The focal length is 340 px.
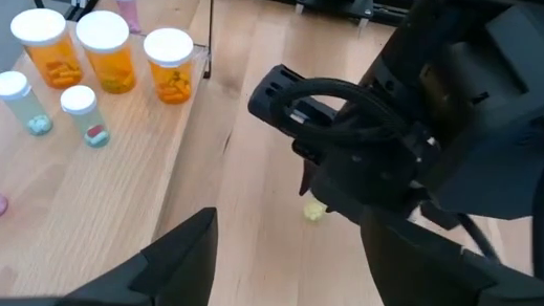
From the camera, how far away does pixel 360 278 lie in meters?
0.343

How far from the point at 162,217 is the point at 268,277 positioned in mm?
124

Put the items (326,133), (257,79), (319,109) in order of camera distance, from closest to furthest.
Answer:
1. (326,133)
2. (319,109)
3. (257,79)

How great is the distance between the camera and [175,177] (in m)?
0.371

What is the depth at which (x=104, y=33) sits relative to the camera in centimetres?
31.3

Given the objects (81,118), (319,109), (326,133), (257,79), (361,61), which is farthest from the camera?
(361,61)

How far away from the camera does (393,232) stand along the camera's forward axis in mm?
87

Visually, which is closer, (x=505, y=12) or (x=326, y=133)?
(x=505, y=12)

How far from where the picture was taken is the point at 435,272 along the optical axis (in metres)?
0.070

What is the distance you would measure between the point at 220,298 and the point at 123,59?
249mm

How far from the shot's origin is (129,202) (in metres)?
0.302

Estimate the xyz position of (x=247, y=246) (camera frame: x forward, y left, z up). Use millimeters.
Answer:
(343, 25, -96)

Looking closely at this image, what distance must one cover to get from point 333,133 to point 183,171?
21.6cm

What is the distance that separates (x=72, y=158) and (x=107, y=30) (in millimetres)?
125

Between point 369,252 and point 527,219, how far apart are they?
0.421m

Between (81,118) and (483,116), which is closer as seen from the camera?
(483,116)

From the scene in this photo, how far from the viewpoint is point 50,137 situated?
32.4 centimetres

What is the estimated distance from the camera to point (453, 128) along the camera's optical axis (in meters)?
0.141

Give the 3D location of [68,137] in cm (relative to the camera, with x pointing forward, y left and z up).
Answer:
(32.7, 20.0, 1.5)

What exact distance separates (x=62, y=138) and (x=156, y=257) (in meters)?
0.315

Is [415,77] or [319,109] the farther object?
[319,109]

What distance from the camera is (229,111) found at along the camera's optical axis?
16.97 inches

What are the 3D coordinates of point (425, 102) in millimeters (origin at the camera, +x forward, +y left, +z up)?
(172, -76, 25)
